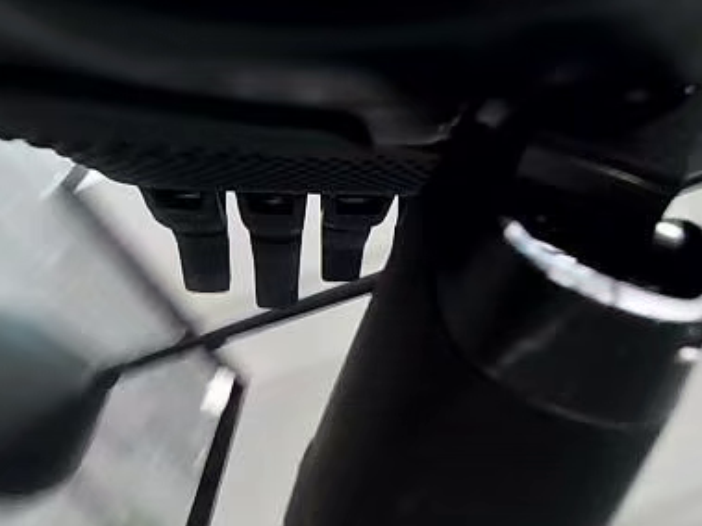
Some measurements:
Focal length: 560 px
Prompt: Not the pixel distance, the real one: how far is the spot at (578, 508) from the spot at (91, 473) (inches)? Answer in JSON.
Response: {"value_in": 32.9}

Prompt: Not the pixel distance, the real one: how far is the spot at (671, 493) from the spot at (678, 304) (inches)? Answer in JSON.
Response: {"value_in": 27.1}

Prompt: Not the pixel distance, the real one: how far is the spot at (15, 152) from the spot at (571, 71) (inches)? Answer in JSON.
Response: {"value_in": 37.5}

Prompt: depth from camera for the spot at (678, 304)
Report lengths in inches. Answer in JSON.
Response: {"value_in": 2.1}

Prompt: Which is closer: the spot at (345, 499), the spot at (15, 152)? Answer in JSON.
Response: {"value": "spot at (345, 499)"}

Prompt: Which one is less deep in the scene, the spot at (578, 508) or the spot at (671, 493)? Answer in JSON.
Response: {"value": "spot at (578, 508)"}

